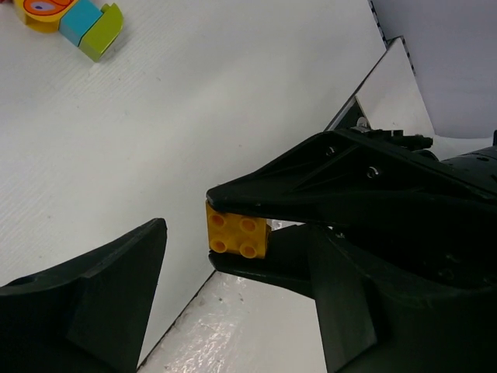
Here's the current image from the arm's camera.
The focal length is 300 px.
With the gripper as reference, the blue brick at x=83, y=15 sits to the left.
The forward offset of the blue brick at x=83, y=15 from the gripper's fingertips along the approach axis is 8.0 in.
